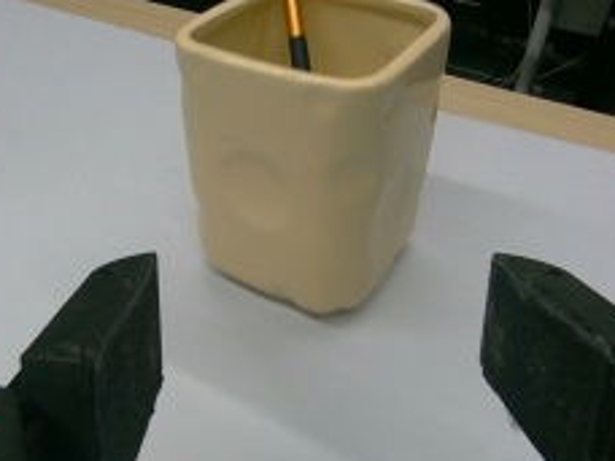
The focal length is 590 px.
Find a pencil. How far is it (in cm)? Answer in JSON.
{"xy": [292, 20], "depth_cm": 23.7}
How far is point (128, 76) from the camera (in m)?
0.425
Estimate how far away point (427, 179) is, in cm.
32.8
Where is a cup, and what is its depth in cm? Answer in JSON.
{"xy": [308, 141], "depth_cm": 18.9}
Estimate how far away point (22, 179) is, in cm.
33.0
